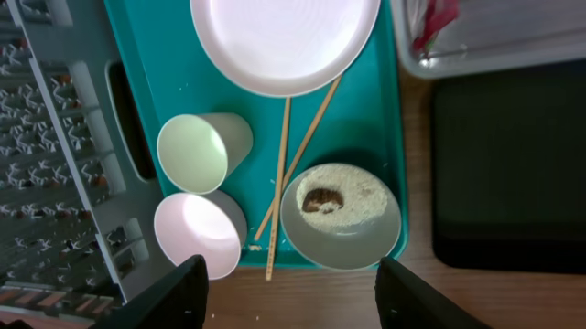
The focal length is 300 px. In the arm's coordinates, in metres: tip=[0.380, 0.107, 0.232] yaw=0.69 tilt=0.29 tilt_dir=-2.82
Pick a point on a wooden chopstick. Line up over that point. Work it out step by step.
Wooden chopstick: pixel (320, 113)
Spot straight below the gripper: (352, 127)
Gap right in the picture ≈ -0.033 m
Gap up in the picture ≈ 0.013 m
Picture right, in the arm's axes = (cos(yaw), sin(yaw)) = (cos(0.69), sin(0.69)) = (0.771, 0.637)
Picture up, in the arm's axes = (-sin(yaw), cos(yaw)) = (-0.637, 0.771)
Move = gap right × picture right + gap up × picture up = -0.033 × (0.771, 0.637) + 0.013 × (-0.637, 0.771) = (-0.034, -0.011) m
New position = tip + move = (0.380, 0.107) + (-0.034, -0.011) = (0.346, 0.096) m
Length of the move = √((-0.034)² + (-0.011)²) = 0.036 m
Lined up to begin with (within 0.02 m)? 0.036 ≥ 0.02, so no
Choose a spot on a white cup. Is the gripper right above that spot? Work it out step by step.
White cup: pixel (204, 142)
Spot straight below the gripper: (352, 127)
Gap right in the picture ≈ -0.133 m
Gap up in the picture ≈ -0.009 m
Picture right, in the arm's axes = (cos(yaw), sin(yaw)) = (cos(0.69), sin(0.69)) = (0.771, 0.637)
Picture up, in the arm's axes = (-sin(yaw), cos(yaw)) = (-0.637, 0.771)
Move = gap right × picture right + gap up × picture up = -0.133 × (0.771, 0.637) + (-0.009) × (-0.637, 0.771) = (-0.097, -0.092) m
New position = tip + move = (0.380, 0.107) + (-0.097, -0.092) = (0.283, 0.015) m
Length of the move = √((-0.097)² + (-0.092)²) = 0.134 m
Lined up (within 0.02 m)? 0.134 ≥ 0.02, so no
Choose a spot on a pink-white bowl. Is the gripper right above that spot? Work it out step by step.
Pink-white bowl: pixel (200, 222)
Spot straight below the gripper: (352, 127)
Gap right in the picture ≈ -0.193 m
Gap up in the picture ≈ -0.143 m
Picture right, in the arm's axes = (cos(yaw), sin(yaw)) = (cos(0.69), sin(0.69)) = (0.771, 0.637)
Picture up, in the arm's axes = (-sin(yaw), cos(yaw)) = (-0.637, 0.771)
Move = gap right × picture right + gap up × picture up = -0.193 × (0.771, 0.637) + (-0.143) × (-0.637, 0.771) = (-0.058, -0.233) m
New position = tip + move = (0.380, 0.107) + (-0.058, -0.233) = (0.322, -0.126) m
Length of the move = √((-0.058)² + (-0.233)²) = 0.240 m
Lined up (within 0.02 m)? 0.240 ≥ 0.02, so no
